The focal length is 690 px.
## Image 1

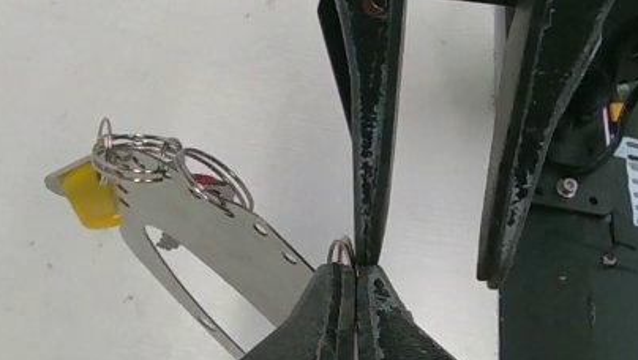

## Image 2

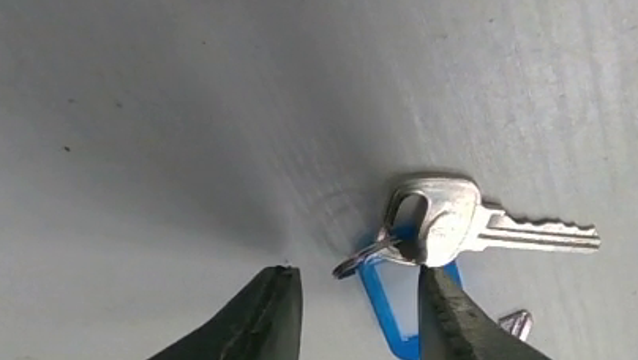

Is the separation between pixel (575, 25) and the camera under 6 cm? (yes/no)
no

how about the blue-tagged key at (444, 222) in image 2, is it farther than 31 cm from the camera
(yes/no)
no

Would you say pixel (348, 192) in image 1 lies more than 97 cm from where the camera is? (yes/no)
no

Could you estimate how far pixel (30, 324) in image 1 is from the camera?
Its depth is about 37.3 cm.

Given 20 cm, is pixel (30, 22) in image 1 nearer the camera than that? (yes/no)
no

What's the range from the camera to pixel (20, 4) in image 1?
Maybe 46.6 cm.

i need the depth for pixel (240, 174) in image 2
I'd say 14.6 cm.

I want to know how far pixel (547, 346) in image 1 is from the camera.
I'd say 40.3 cm.

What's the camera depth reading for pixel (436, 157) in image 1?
I'd say 45.3 cm.

